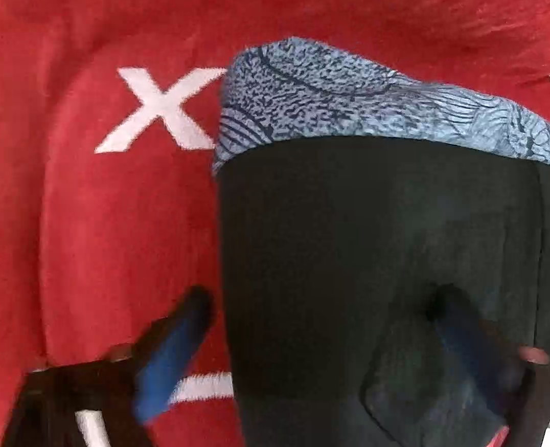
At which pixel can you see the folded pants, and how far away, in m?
[374, 251], 0.086 m

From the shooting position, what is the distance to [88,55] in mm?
139

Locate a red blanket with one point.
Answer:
(68, 6)

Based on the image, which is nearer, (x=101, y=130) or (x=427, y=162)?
(x=427, y=162)

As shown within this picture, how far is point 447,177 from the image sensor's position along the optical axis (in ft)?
0.317

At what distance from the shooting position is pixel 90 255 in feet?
0.457

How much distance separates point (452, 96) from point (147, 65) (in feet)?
0.498

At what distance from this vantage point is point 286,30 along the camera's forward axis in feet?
0.518

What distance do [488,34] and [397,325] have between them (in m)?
0.191

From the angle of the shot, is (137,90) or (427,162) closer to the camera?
(427,162)

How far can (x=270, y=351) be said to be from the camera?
0.276 feet

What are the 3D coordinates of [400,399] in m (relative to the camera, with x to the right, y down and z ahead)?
(0.038, 0.059, 0.086)

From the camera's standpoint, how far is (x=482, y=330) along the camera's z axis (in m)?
0.075

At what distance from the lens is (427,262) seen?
0.095 m

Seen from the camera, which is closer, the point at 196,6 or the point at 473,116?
the point at 473,116

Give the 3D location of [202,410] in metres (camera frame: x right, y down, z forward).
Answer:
(-0.040, 0.094, 0.136)

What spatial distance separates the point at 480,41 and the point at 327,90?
0.161m

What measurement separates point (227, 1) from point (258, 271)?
0.429 feet

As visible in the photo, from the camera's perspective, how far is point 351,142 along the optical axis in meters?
0.084
